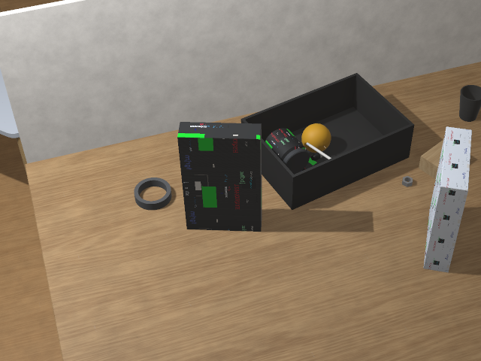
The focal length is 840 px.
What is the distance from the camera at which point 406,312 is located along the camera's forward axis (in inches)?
76.64

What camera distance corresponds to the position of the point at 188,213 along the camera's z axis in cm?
209.8

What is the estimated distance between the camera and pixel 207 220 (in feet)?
6.934

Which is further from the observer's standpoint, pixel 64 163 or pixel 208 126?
pixel 64 163

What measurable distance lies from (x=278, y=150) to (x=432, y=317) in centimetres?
57.6

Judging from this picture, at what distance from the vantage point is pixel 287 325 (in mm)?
1929

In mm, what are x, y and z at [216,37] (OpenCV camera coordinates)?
(-74, -447, 2625)

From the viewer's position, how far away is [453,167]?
73.76 inches

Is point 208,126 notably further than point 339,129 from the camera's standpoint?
No

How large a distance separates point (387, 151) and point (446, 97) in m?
0.371

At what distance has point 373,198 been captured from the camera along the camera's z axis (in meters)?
2.204

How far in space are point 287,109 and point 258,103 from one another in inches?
22.04

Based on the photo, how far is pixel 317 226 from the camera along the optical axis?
7.023 feet

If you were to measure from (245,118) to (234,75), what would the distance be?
52.7cm

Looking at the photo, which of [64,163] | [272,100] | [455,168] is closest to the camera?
[455,168]

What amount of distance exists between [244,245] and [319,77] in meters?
0.963

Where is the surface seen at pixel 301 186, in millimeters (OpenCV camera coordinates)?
(156, 16, 2139)

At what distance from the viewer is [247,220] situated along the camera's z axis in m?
2.104

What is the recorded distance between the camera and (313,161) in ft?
7.367

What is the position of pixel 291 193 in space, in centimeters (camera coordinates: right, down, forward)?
(13.1, 3.3, 214.0)

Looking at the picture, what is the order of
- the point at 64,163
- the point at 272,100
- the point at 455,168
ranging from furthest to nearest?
the point at 272,100
the point at 64,163
the point at 455,168

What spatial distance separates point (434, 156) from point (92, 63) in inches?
41.55

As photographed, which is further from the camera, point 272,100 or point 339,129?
point 272,100
